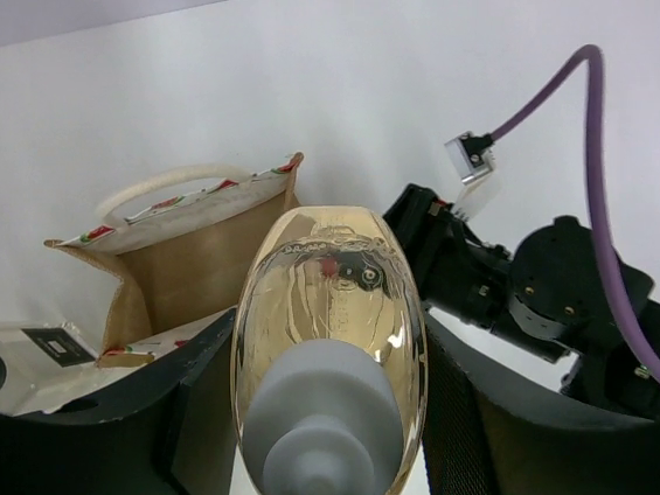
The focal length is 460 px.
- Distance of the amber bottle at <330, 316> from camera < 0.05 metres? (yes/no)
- No.
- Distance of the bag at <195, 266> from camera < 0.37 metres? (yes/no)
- No.
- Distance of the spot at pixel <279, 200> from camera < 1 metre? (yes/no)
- Yes.
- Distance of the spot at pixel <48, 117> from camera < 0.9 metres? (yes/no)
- Yes.
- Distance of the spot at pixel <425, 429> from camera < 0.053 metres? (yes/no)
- No.
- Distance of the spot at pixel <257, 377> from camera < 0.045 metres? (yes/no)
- No.
